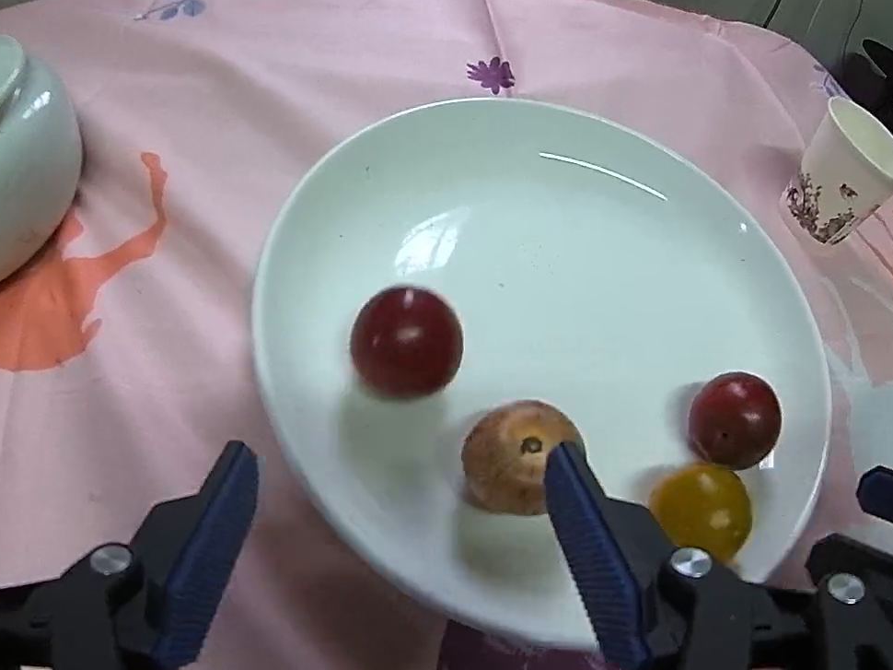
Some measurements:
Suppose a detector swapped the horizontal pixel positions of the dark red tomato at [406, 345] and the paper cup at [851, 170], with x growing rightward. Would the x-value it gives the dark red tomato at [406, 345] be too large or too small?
Too large.

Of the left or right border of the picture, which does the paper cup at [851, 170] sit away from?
Left.

